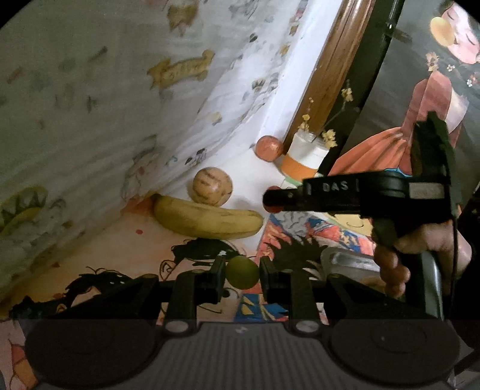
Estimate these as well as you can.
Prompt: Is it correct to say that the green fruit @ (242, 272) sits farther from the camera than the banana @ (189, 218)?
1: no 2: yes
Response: 1

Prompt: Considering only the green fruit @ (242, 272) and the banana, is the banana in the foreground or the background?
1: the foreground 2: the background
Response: 2

